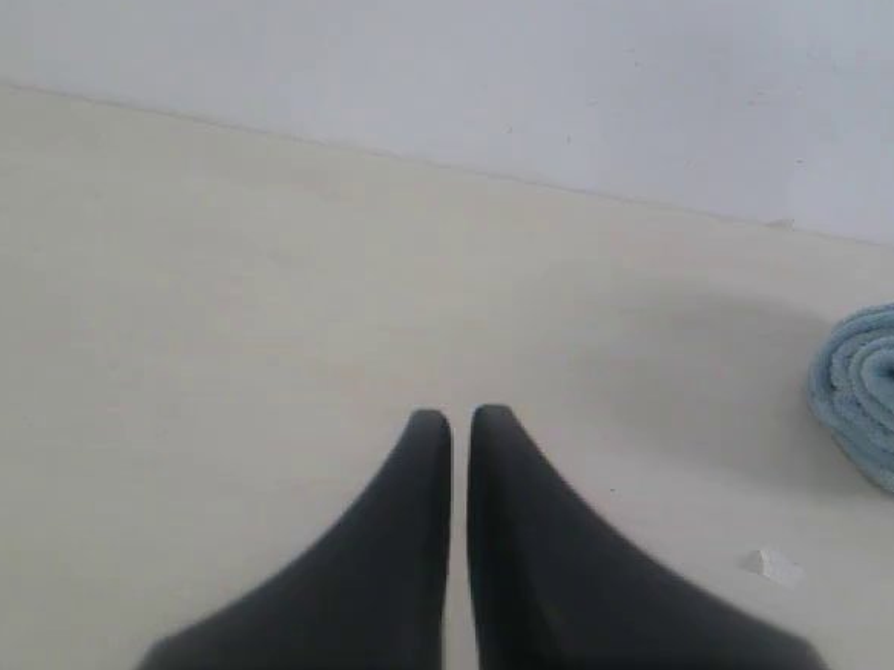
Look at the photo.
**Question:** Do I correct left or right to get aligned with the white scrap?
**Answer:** Right

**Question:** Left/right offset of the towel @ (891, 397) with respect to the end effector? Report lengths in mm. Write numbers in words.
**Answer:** Right by two hundred twelve millimetres

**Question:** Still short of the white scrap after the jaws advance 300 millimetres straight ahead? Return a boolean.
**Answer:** False

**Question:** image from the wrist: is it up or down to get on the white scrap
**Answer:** Down

